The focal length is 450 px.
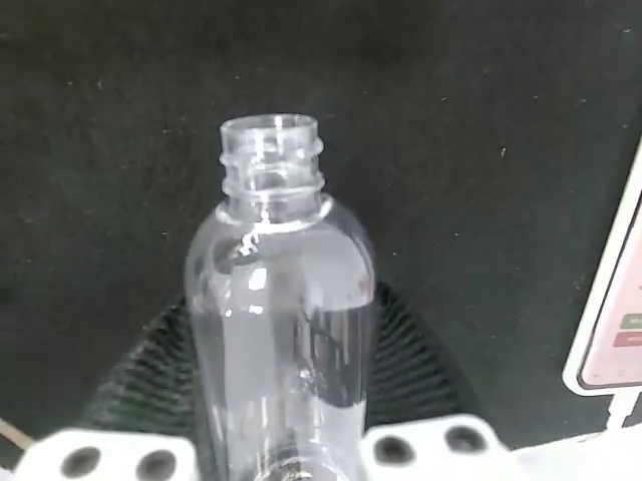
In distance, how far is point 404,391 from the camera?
9.2cm

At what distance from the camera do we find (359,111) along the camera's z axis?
0.496 ft

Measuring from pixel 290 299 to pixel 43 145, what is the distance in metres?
0.09

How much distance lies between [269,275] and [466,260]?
10.2 centimetres

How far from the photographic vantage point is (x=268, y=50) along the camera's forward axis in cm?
14.0

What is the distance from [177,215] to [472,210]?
108mm

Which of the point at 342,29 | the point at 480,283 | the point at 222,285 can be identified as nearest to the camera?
the point at 222,285

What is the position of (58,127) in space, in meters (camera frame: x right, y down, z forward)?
(-0.076, -0.032, 0.136)

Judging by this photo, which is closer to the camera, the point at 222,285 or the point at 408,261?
the point at 222,285

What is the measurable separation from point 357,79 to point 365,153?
0.02m

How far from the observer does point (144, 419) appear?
84mm

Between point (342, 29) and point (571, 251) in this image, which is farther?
point (571, 251)

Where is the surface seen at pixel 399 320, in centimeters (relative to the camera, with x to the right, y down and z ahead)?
(2.1, 2.1, 11.2)

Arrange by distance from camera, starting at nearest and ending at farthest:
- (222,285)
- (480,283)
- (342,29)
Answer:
(222,285) < (342,29) < (480,283)

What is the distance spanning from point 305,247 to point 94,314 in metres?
0.09

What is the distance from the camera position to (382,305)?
0.12m

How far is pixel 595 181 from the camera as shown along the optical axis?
178 mm

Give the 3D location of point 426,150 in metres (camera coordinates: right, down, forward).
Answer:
(0.039, -0.030, 0.160)

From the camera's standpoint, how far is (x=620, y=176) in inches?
7.06

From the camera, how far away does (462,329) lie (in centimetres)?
19.0

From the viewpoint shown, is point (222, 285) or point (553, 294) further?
point (553, 294)

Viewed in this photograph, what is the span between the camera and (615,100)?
0.551ft

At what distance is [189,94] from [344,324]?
8.5 centimetres
